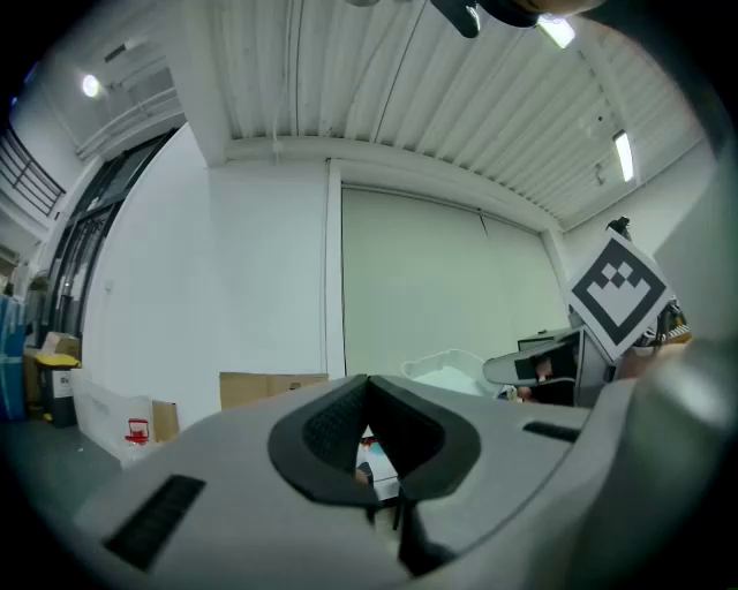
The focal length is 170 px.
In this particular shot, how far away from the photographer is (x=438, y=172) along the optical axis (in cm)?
166.6

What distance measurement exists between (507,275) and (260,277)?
250.9 centimetres

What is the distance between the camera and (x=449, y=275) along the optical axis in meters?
1.534

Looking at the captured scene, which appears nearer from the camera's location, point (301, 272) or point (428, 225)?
point (301, 272)

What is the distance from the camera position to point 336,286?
3.408ft

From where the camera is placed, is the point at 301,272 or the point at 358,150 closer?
the point at 301,272

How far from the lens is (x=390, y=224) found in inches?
61.34

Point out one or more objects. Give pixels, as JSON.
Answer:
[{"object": "dish", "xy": [444, 367]}]

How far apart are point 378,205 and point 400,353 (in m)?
1.359

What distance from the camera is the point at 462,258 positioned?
165.2 centimetres

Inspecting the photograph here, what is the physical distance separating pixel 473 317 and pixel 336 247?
4.416 feet

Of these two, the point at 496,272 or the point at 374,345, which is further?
the point at 496,272

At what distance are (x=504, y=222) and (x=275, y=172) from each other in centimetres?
304.4

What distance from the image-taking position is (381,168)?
152.4 cm

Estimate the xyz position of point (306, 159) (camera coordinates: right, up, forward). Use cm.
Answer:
(-59.2, 126.6, 136.8)

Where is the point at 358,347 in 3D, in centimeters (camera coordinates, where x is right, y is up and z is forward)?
(-7.1, -37.9, 115.5)

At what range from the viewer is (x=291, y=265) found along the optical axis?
3.426 ft

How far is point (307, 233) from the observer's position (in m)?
1.138
